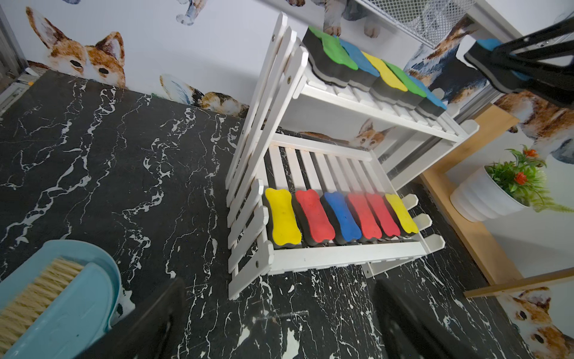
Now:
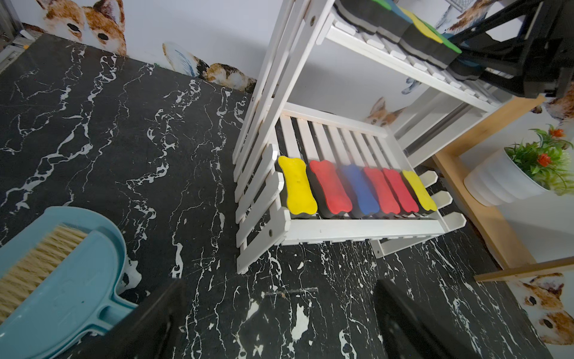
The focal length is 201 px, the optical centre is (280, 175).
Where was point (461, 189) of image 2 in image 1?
[447, 205]
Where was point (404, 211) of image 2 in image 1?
[386, 236]
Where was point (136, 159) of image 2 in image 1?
[132, 189]
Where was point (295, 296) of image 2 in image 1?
[285, 320]
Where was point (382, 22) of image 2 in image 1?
[352, 77]
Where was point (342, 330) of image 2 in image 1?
[332, 354]
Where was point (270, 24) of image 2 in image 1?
[260, 57]
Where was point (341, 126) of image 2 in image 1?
[328, 153]
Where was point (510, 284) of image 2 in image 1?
[500, 299]
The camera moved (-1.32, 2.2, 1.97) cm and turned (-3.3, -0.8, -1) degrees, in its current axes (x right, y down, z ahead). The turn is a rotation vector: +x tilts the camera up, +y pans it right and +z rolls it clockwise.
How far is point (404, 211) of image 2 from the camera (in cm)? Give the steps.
Same point in image 1: (386, 236)
Lens distortion: small
Without the rotation = (386, 236) rotated by (3.3, 0.8, 1) degrees = (387, 226)
Shift in x = 387 - 404 = -17 px
Pixels from centre = 387 - 280 = 107 px
Depth = (focal length * move right - pixels from centre * move ahead) / shift = (201 * (-1.32) - 107 * 1.97) / (-17) = (-265.32 - 210.79) / (-17) = -476.11 / (-17) = 28.0 cm
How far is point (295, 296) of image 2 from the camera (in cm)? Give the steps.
Same point in image 1: (285, 320)
Lens distortion: small, but non-square pixels can throw off triangulation
Depth by eye ~ 30.4 cm
